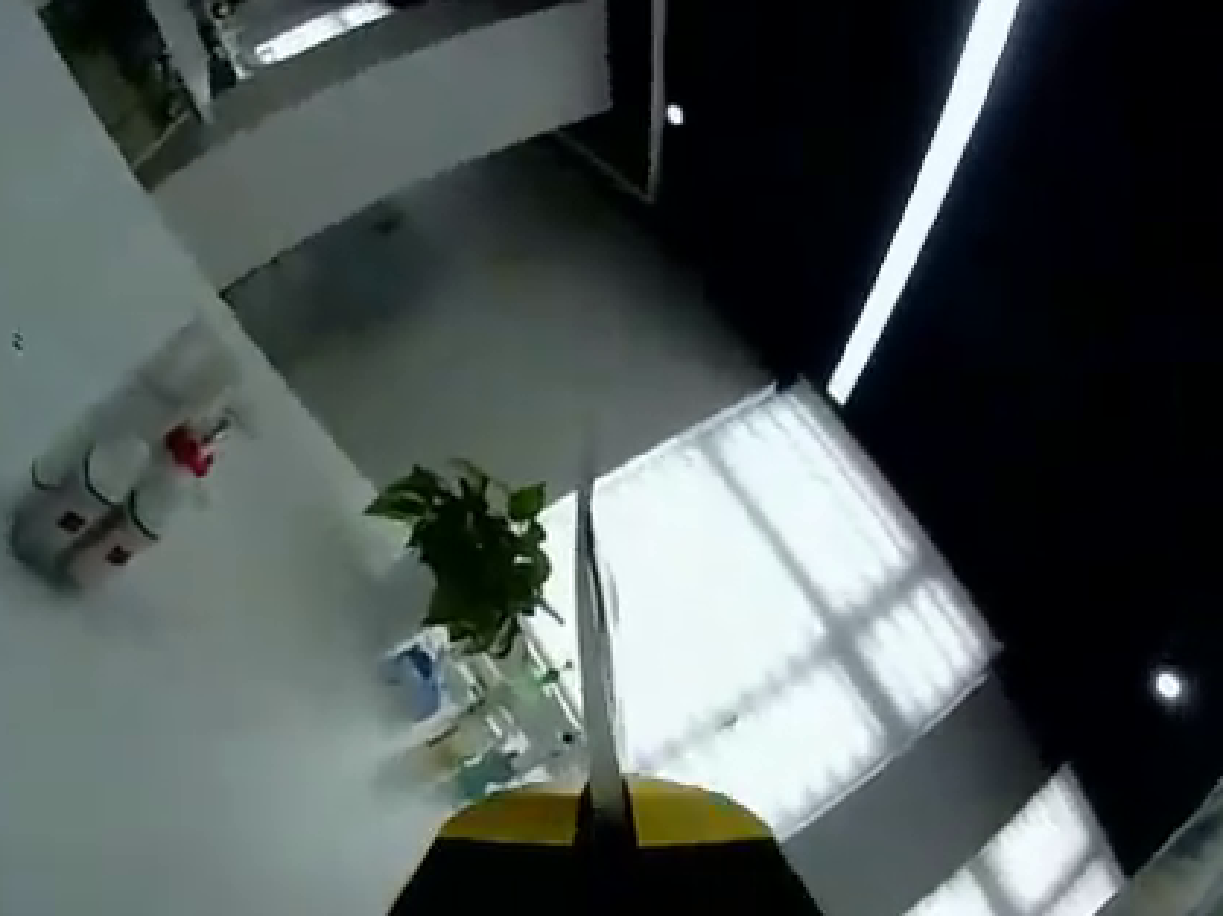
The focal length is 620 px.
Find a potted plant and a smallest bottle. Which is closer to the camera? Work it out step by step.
Potted plant: at (474, 535), depth: about 108.9 cm
Smallest bottle: at (182, 462), depth: about 31.9 cm
Comparison: 31.9 < 108.9
Answer: smallest bottle
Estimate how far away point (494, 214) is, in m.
3.296
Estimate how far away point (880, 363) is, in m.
2.704
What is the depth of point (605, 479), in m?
2.738
